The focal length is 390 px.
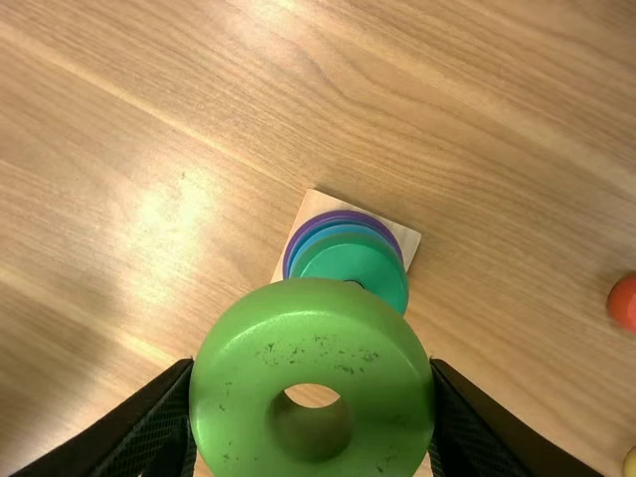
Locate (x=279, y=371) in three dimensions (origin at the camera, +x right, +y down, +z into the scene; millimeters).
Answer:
(-7, 28, 81)

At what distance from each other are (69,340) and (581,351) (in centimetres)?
38.9

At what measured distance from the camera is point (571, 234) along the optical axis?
0.896 feet

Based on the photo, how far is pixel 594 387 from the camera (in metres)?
0.29

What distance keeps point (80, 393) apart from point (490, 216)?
13.37 inches

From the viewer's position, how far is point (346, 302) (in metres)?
0.08

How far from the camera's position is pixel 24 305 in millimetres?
294

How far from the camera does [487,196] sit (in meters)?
0.27

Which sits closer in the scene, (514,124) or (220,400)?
(220,400)

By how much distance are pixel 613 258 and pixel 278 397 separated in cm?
28.9

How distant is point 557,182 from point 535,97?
2.40 inches

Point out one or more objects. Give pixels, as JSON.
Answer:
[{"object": "light green ring", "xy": [309, 334]}]

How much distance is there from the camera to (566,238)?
10.77 inches

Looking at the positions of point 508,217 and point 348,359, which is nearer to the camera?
point 348,359

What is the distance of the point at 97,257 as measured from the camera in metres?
0.29

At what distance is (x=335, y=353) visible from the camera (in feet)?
0.26

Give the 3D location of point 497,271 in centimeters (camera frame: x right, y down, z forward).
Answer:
(13.5, 2.3, 27.8)

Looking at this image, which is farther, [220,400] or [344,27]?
[344,27]
